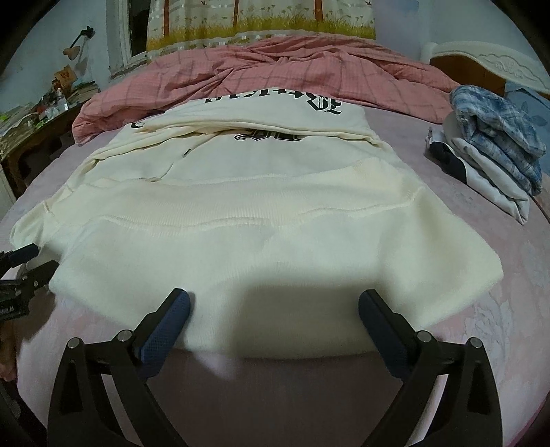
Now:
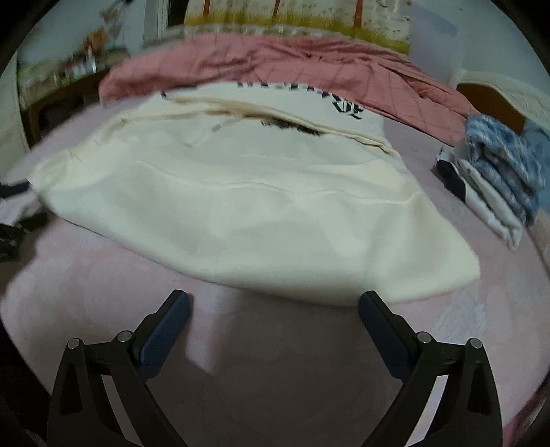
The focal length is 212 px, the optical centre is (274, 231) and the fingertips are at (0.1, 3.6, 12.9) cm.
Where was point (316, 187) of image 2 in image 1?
[304, 208]
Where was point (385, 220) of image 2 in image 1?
[390, 232]
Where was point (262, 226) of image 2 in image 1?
[245, 273]
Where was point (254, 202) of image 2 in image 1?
[233, 245]
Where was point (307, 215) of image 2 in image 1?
[297, 247]
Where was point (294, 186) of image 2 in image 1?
[279, 211]
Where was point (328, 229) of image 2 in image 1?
[326, 261]
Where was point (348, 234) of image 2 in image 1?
[351, 262]
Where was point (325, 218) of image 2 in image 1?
[319, 247]
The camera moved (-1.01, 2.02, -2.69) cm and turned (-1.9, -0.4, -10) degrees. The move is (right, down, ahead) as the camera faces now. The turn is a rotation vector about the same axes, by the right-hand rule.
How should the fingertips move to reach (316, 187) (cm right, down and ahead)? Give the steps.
Match in image 1: (304, 208)
Lens distortion: small
Corrected for the turn = (304, 208) rotated by (1.9, 0.4, 10) degrees = (310, 207)
Parallax in y = 207 - 187 = 20 px
Pixels from centre = 207 - 231 = -24 px
Depth = (focal length * move down - pixels from centre * move ahead) / parallax = (212 * 2.02 - (-24) * (-2.69)) / 20 = (428.24 - 64.56) / 20 = 363.68 / 20 = 18.2 cm
Right of the camera = (x - centre x) * depth / focal length = (316 - 274) * 18.2 / 212 = 3.6 cm
Down from the camera = (y - centre y) * depth / focal length = (187 - 231) * 18.2 / 212 = -3.8 cm
From the fingertips = (right, down, depth) - fingertips = (3.6, -3.8, 18.2) - (0.1, 3.6, 12.9) = (3.5, -7.4, 5.3) cm
Between the fingers? no
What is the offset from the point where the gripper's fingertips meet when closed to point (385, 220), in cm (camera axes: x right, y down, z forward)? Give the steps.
Match in image 1: (390, 232)
Lens distortion: too large to triangulate
Estimated depth ≈ 16.1 cm
Right of the camera ≈ 9.4 cm
Down from the camera ≈ -0.9 cm
From the fingertips = (right, down, depth) - fingertips = (9.4, -0.9, 16.1) - (0.1, 3.6, 12.9) = (9.3, -4.5, 3.2) cm
Between the fingers? no
